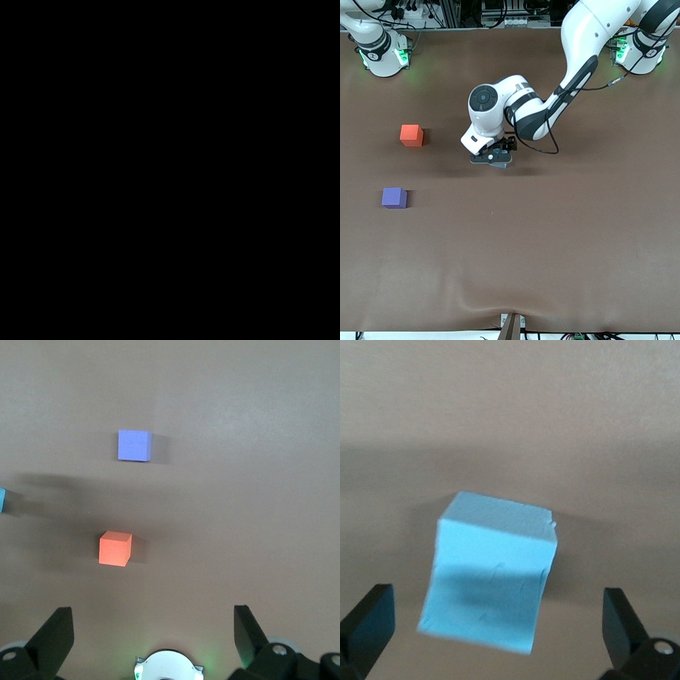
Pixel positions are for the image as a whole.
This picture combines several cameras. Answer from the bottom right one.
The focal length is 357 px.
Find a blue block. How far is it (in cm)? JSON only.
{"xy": [492, 585], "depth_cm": 17.3}
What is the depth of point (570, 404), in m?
0.210
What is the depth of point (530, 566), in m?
0.172
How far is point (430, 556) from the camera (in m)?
0.230
